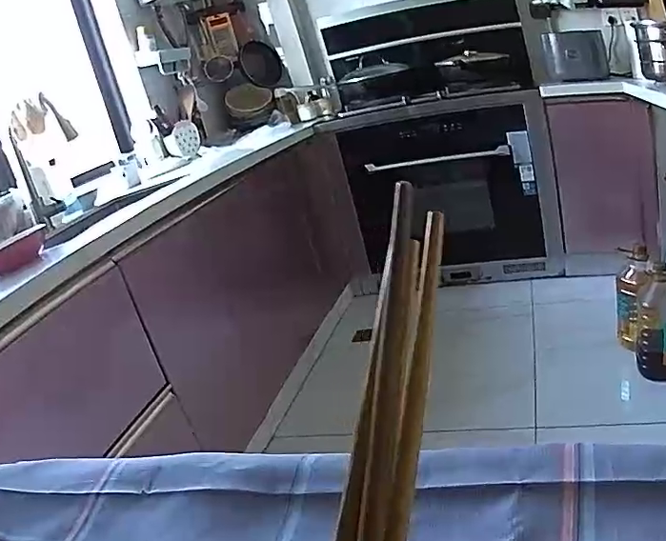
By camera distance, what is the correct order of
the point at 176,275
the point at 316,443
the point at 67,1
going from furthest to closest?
1. the point at 67,1
2. the point at 316,443
3. the point at 176,275

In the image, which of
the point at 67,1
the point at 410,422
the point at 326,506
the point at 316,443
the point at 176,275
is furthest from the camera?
the point at 67,1

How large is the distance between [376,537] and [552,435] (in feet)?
4.669

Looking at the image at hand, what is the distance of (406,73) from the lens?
238.7cm

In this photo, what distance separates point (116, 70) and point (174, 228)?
1264 millimetres

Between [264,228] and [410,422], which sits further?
[264,228]

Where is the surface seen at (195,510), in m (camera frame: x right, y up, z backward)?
(-0.089, -0.151, -0.343)

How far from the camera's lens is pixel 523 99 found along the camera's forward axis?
2.081 m

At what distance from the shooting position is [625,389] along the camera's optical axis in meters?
1.522

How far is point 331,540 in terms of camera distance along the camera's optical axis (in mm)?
299

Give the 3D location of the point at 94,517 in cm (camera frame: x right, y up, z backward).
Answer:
(-17.3, -16.9, -36.7)

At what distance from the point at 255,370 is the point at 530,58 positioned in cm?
177.8

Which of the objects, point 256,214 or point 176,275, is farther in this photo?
point 256,214

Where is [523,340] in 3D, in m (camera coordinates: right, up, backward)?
(0.645, -0.216, -1.908)

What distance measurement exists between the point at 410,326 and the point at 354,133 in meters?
2.247

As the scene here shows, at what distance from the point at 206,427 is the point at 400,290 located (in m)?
1.288

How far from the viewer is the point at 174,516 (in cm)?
34.2

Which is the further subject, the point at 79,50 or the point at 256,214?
the point at 79,50

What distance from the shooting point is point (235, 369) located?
155.0cm

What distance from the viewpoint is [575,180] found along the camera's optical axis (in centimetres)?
214.4

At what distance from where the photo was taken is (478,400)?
5.373 feet

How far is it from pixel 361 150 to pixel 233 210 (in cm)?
81.2

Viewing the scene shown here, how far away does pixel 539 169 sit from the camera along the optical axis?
2.160 m
